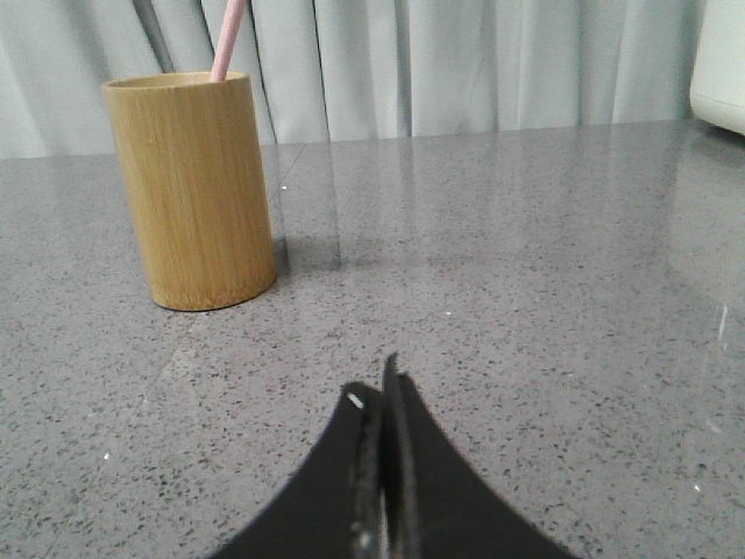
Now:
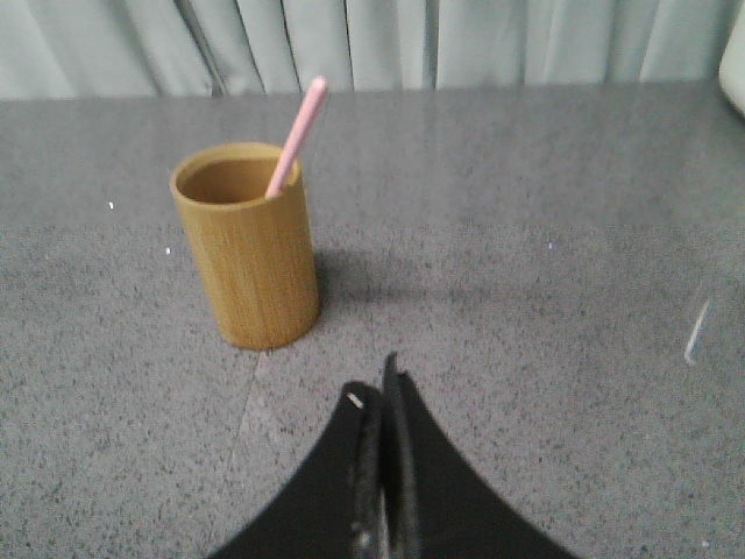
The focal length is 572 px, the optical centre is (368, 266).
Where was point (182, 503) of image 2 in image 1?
[63, 450]
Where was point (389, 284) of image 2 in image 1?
[358, 257]
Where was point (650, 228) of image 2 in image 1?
[644, 207]
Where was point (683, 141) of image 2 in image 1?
[666, 155]
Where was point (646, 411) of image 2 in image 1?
[672, 339]
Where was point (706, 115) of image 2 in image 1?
[685, 139]
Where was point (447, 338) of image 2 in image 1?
[424, 292]
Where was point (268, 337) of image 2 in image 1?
[209, 291]
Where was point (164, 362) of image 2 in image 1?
[80, 326]
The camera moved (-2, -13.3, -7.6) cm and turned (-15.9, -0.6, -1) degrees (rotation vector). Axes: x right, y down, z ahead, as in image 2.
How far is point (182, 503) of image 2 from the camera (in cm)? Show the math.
Match in image 1: (63, 450)
Lens distortion: small
With the camera's turn undone = (63, 450) rotated by (15.9, 0.6, 1) degrees = (83, 280)
Shift in y = 280 − 503 = -223 px
Pixels from centre = 280 − 266 = 14 px
Depth = (focal length × move down − pixels from centre × move ahead) / shift = (572 × (-13.3) − 14 × (-7.6)) / (-223) = (-7607.6 − (-106.4)) / (-223) = -7501.2 / (-223) = 33.6 cm
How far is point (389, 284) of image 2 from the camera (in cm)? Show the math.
Match in image 1: (358, 257)
Lens distortion: small
With the camera's turn undone = (358, 257) rotated by (15.9, 0.6, 1) degrees = (365, 93)
Shift in y = 93 − 284 = -191 px
Pixels from centre = 93 − 266 = -173 px
Depth = (focal length × move down − pixels from centre × move ahead) / shift = (572 × (-13.3) − (-173) × (-7.6)) / (-191) = (-7607.6 − 1314.8) / (-191) = -8922.4 / (-191) = 46.7 cm
